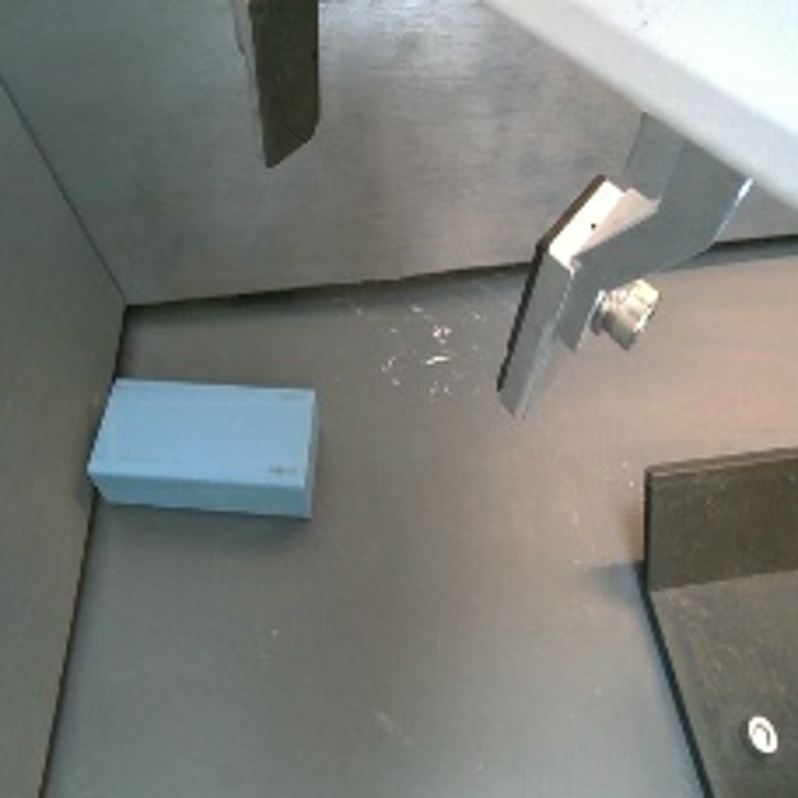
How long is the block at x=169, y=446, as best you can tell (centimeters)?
10.0
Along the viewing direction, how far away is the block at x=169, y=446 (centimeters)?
25.2
